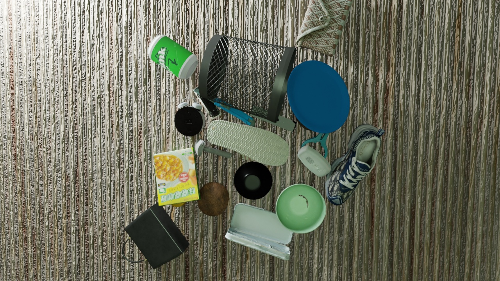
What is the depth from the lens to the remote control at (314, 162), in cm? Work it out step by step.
Edges: (300, 148), (327, 173)
Actual size across the view ≈ 11.6 cm
Apparent size = √((327 - 300)² + (173 - 148)²) = 37 px
Focal length ≈ 360 px
Depth = focal length · actual size / apparent size = 360 · 11.6 / 37 = 112.9 cm
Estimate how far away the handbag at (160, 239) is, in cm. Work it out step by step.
Edges: (141, 214), (173, 258)
Actual size across the view ≈ 18.1 cm
Apparent size = √((173 - 141)² + (258 - 214)²) = 54 px
Depth = focal length · actual size / apparent size = 360 · 18.1 / 54 = 120.7 cm
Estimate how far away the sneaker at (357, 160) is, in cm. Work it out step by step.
Edges: (380, 129), (330, 202)
Actual size across the view ≈ 26.4 cm
Apparent size = √((380 - 330)² + (202 - 129)²) = 88 px
Depth = focal length · actual size / apparent size = 360 · 26.4 / 88 = 108.0 cm
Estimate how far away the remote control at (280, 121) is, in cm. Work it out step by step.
Edges: (252, 109), (295, 126)
Actual size across the view ≈ 14.5 cm
Apparent size = √((295 - 252)² + (126 - 109)²) = 46 px
Depth = focal length · actual size / apparent size = 360 · 14.5 / 46 = 113.5 cm
